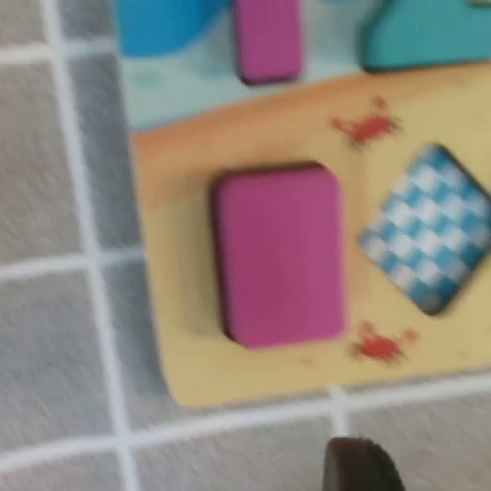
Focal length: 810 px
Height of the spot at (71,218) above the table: 0 millimetres
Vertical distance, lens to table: 162 millimetres
